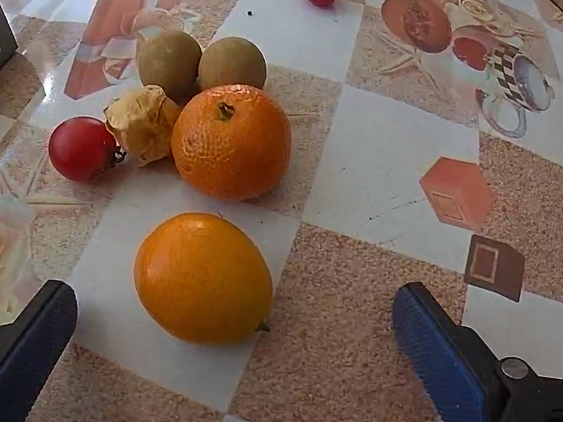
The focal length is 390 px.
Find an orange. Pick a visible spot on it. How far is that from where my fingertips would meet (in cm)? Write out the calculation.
Where the fingertips would meet: pixel (236, 280), depth ≈ 12.9 cm
Orange: pixel (202, 278), depth ≈ 9.2 cm
Ahead = object depth - fingertip depth = 9.2 - 12.9 = -3.7 cm
Right of the fingertips ≈ -0.9 cm
Down from the fingertips ≈ -1.1 cm
Straight-line distance = √(ahead² + right² + down²) = √((-3.7)² + (-0.9)² + (-1.1)²) = 4.0 cm
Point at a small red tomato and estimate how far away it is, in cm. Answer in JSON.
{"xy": [82, 146], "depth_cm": 12.4}
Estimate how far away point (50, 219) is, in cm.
13.0
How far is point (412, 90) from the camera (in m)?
0.157
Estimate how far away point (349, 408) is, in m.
0.096
